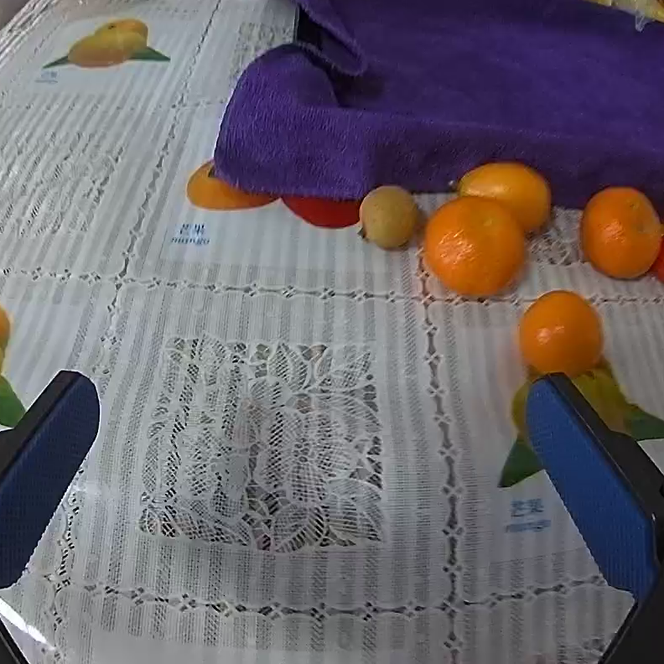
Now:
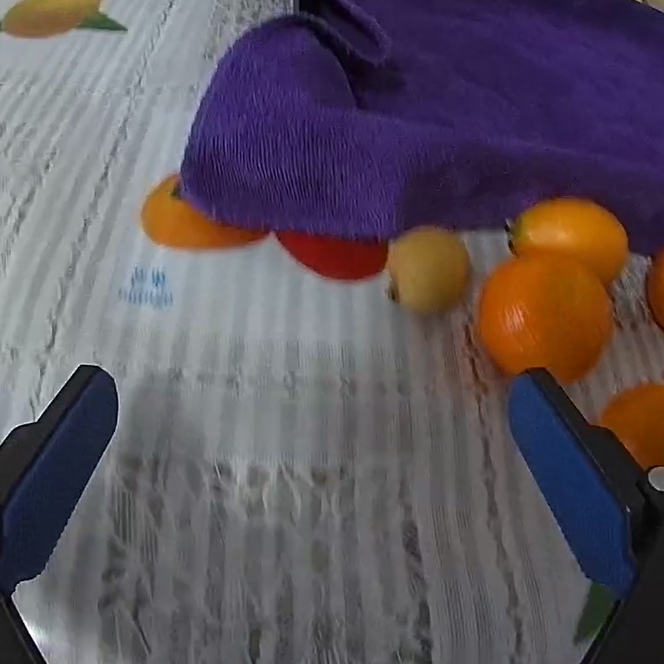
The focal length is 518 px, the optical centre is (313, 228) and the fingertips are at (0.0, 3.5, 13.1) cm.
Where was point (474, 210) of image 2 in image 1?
[428, 176]
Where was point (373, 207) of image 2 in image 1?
[349, 176]
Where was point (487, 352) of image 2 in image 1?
[436, 275]
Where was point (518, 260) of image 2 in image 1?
[449, 205]
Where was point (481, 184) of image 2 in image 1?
[429, 155]
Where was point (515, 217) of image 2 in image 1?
[457, 179]
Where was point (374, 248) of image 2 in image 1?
[352, 205]
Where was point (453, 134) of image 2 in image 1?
[407, 119]
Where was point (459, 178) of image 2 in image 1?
[411, 151]
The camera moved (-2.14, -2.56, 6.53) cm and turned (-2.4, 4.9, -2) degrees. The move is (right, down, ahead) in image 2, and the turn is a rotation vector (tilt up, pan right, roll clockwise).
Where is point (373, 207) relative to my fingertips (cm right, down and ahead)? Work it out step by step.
In image 1: (349, 176)
Lens distortion: small
Without the rotation = (349, 176) rotated by (2.4, -4.9, 2) degrees = (307, 155)
Shift in x = 307 - 373 = -66 px
Pixels from centre = 307 - 313 = -6 px
Depth = (focal length * move right - pixels from centre * move ahead) / shift = (518 * (-2.14) - (-6) * 6.53) / (-66) = (-1108.52 - (-39.18)) / (-66) = -1069.34 / (-66) = 16.2 cm
Right of the camera = (x - centre x) * depth / focal length = (373 - 313) * 16.2 / 518 = 1.9 cm
Down from the camera = (y - centre y) * depth / focal length = (207 - 228) * 16.2 / 518 = -0.7 cm
From the fingertips = (right, down, depth) - fingertips = (1.9, -0.7, 16.2) - (0.0, 3.5, 13.1) = (1.9, -4.2, 3.1) cm
Between the fingers? no
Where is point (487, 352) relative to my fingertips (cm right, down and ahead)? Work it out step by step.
In image 1: (436, 275)
Lens distortion: too large to triangulate
Estimated depth ≈ 13.8 cm
Right of the camera ≈ 4.9 cm
Down from the camera ≈ 3.5 cm
From the fingertips = (right, down, depth) - fingertips = (4.9, 3.5, 13.8) - (0.0, 3.5, 13.1) = (4.9, 0.0, 0.7) cm
Between the fingers? maybe
